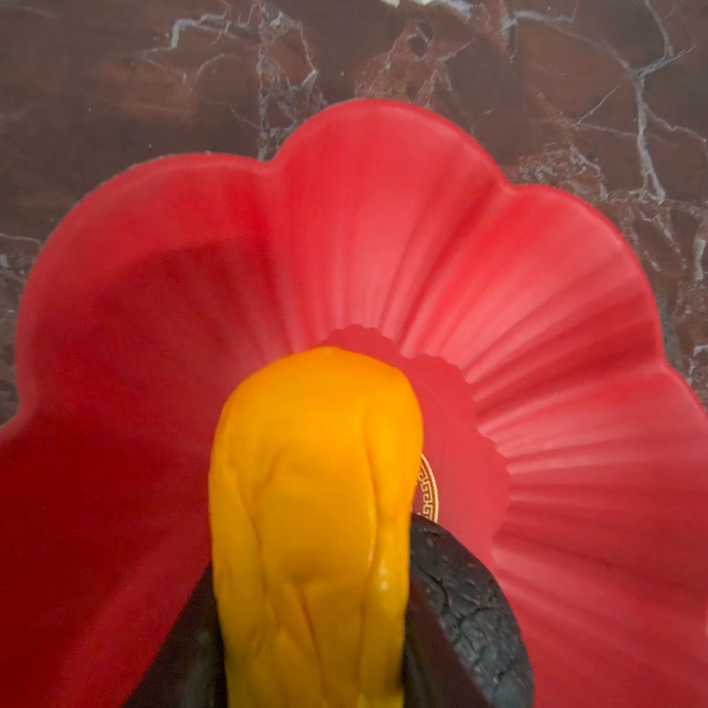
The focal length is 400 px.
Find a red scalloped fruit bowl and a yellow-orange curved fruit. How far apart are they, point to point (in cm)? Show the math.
Red scalloped fruit bowl: at (371, 244), depth ≈ 15.0 cm
Yellow-orange curved fruit: at (317, 448), depth ≈ 6.6 cm
Offset in the image plane ≈ 5.7 cm
Depth offset = 15.0 - 6.6 = 8.4 cm
Straight-line distance = √(offset in the image plane² + depth offset²) = √(5.7² + 8.4²) = 10.2 cm
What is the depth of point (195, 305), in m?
0.123
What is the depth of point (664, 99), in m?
0.261
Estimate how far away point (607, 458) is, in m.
0.168
